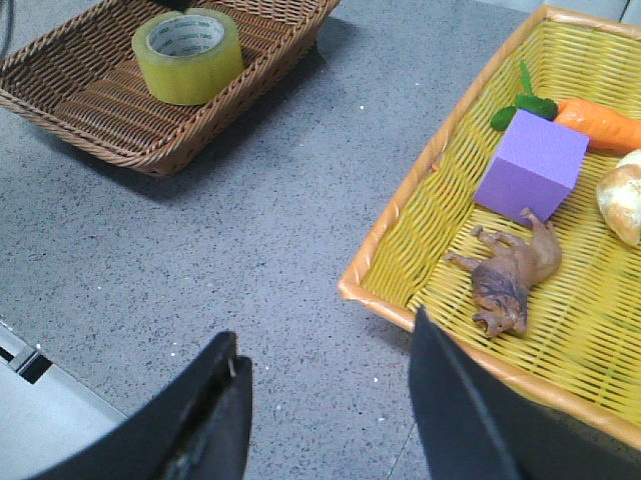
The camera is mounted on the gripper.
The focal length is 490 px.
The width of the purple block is 0.061 m.
